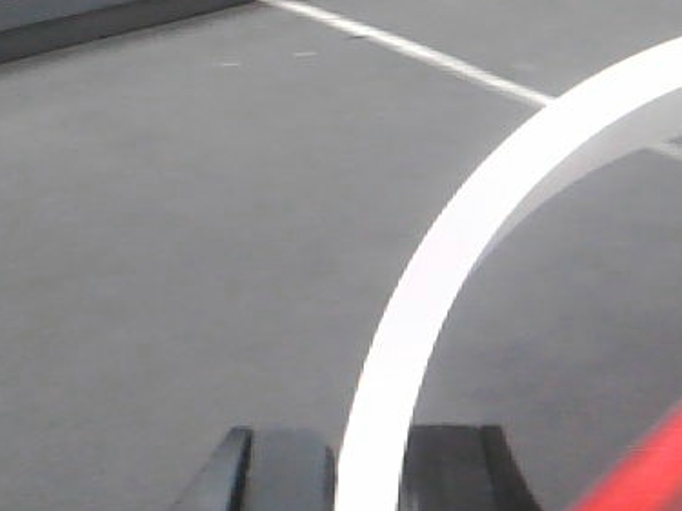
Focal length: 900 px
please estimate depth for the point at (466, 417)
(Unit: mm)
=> 580 mm
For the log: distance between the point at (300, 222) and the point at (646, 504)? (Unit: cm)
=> 43.7 cm
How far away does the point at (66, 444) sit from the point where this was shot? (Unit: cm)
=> 56.7 cm
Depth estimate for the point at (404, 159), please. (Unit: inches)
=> 35.4 in
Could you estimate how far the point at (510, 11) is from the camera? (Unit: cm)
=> 129.6 cm
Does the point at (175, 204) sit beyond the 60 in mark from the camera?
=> no
